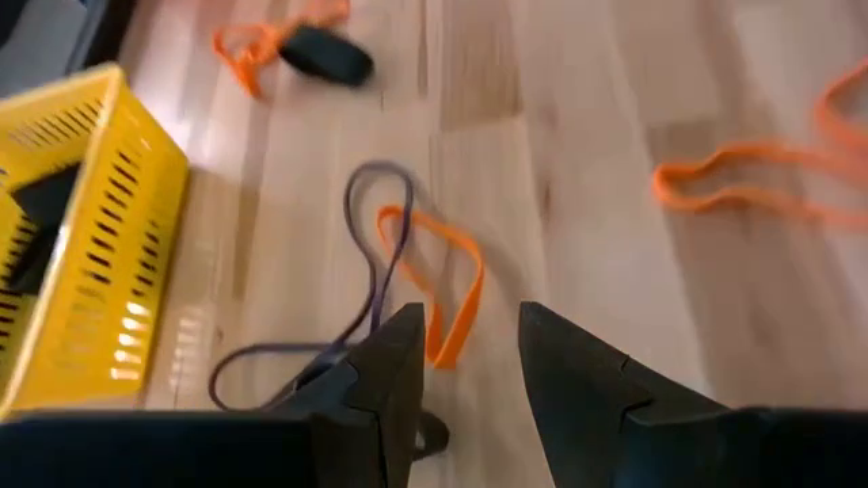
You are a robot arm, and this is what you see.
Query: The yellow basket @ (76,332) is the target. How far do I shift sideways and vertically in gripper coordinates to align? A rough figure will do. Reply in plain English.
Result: Move 15 cm left and 3 cm down.
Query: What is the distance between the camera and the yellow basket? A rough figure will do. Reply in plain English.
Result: The depth is 16 cm.
